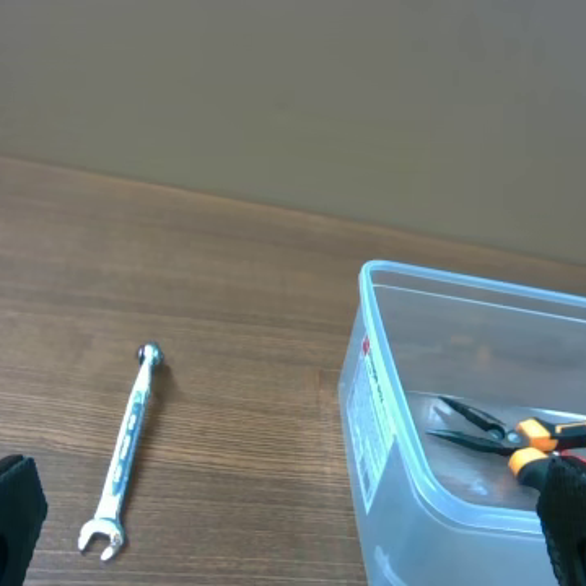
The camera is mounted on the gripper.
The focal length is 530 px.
Input: Which vertical edge of the picture, right or left, is nearest to the container at [549, 355]? Format: JSON
Output: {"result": "right"}
Input: If you had to point to where the container at [549, 355] isn't, would you point right or left of centre? Format: JSON
Output: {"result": "left"}
